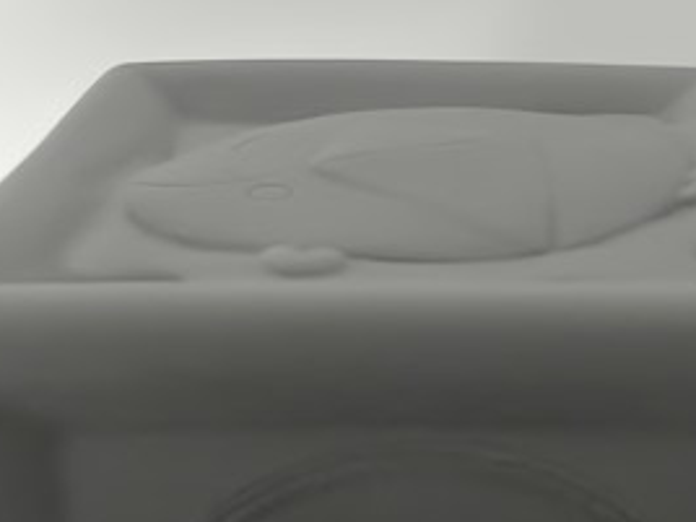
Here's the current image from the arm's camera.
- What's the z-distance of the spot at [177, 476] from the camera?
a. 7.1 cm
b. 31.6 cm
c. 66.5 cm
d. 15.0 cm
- a
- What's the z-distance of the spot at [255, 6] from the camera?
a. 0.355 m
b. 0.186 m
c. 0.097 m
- b
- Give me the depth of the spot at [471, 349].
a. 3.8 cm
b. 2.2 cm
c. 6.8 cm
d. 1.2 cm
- c
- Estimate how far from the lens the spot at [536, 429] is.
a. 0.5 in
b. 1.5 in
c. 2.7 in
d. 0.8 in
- c
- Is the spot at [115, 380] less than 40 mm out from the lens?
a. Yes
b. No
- b
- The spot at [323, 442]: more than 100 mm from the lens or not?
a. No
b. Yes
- a
